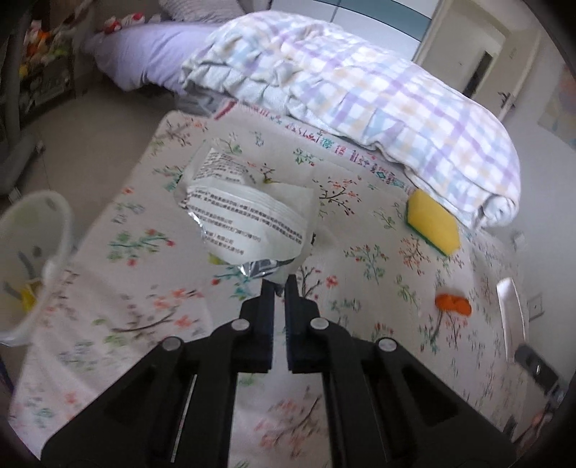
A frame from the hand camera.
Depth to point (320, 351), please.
Depth: 2.8 in.

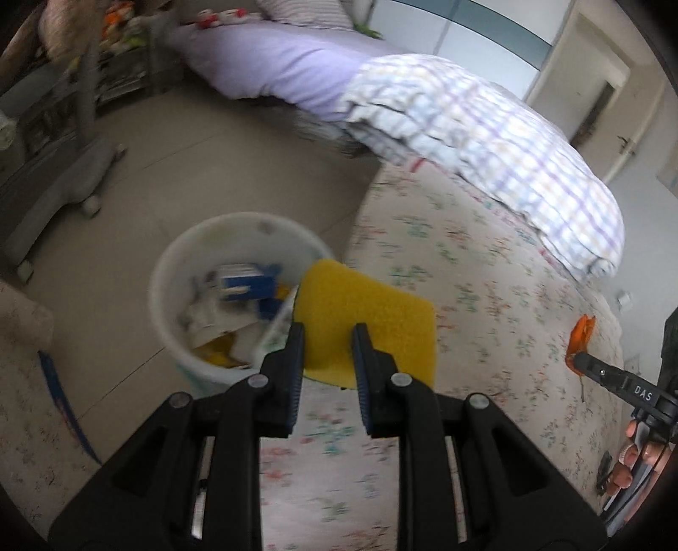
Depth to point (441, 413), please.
Depth: 2.5 in.

